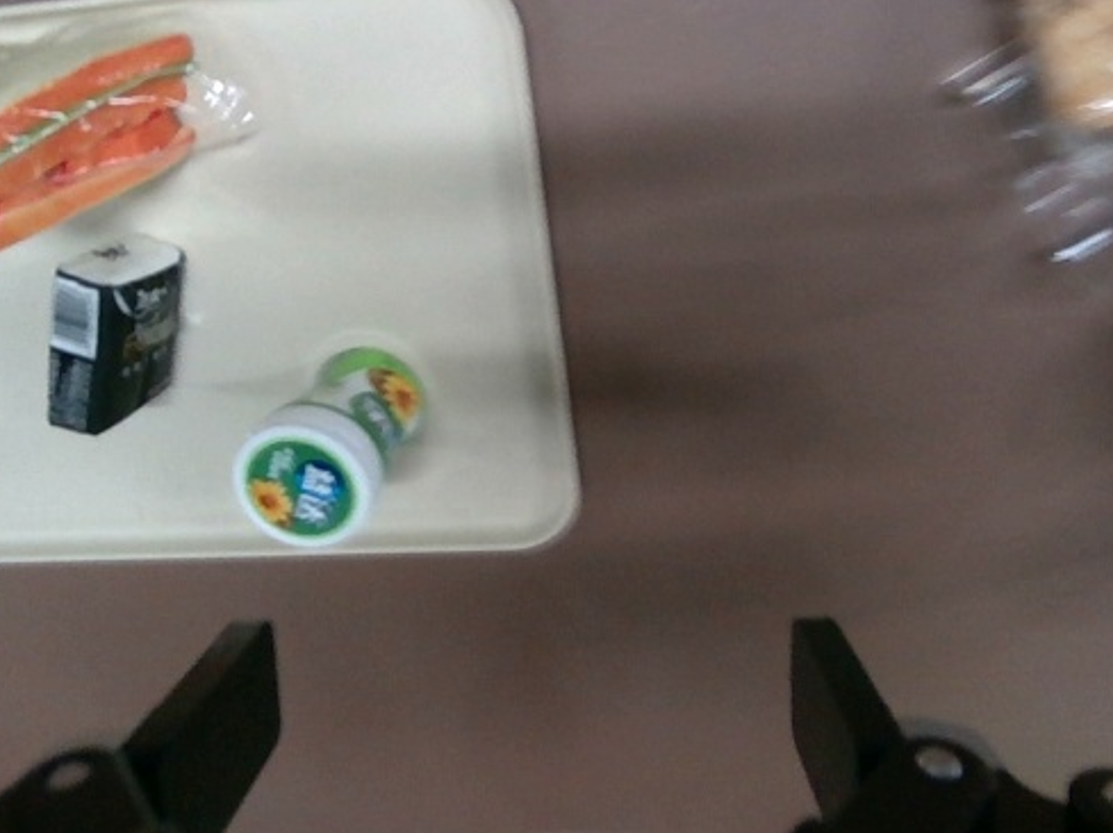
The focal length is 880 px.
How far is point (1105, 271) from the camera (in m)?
0.35
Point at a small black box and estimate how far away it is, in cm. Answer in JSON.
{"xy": [112, 333], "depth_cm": 35.4}
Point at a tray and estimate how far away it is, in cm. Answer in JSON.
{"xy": [474, 190], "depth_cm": 36.9}
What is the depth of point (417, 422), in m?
0.41
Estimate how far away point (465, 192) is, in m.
0.37
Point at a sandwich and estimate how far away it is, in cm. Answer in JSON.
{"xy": [62, 146], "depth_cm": 31.6}
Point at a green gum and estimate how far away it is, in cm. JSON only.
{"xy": [331, 454], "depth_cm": 32.8}
